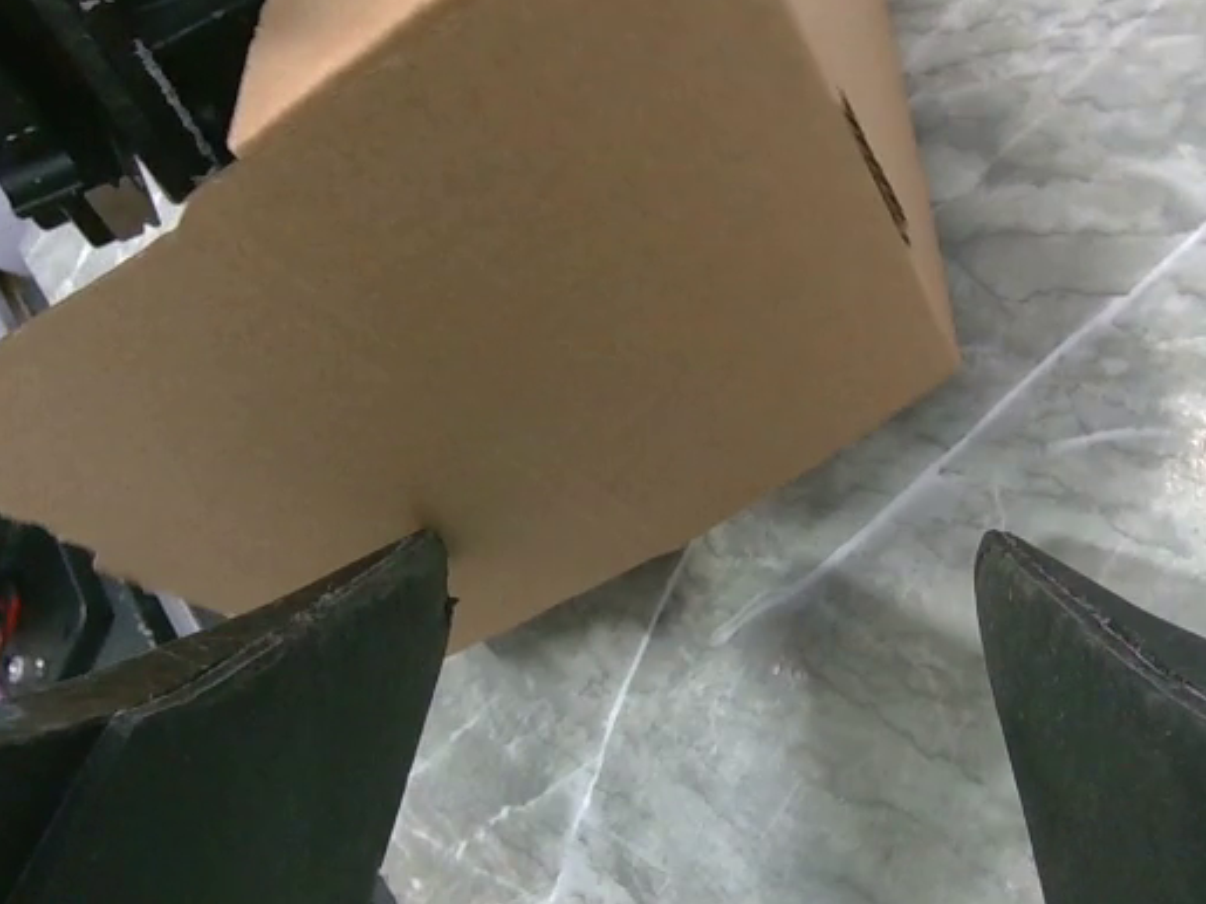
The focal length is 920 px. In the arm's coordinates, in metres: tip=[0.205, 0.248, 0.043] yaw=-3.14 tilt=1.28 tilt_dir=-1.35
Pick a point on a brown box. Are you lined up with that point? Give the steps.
Brown box: pixel (560, 258)
Going straight down, the gripper lands at: (822, 586)
Gap right in the image ≈ 0.018 m (measured parallel to the ground, though from here the point appears left of the landing spot)
Gap up in the image ≈ 0.024 m
Image right, in the arm's axes = (cos(yaw), sin(yaw)) = (cos(-3.14), sin(-3.14)) = (-1.000, -0.002)
Image up, in the arm's axes = (-sin(yaw), cos(yaw)) = (0.002, -1.000)
Move = gap right × image right + gap up × image up = 0.018 × (-1.000, -0.002) + 0.024 × (0.002, -1.000) = (-0.018, -0.024) m
Goal = tip + move = (0.205, 0.248) + (-0.018, -0.024) = (0.187, 0.224) m
Length of the move = √((-0.018)² + (-0.024)²) = 0.030 m
Lined up (within 0.02 m)? 0.030 ≥ 0.02, so no
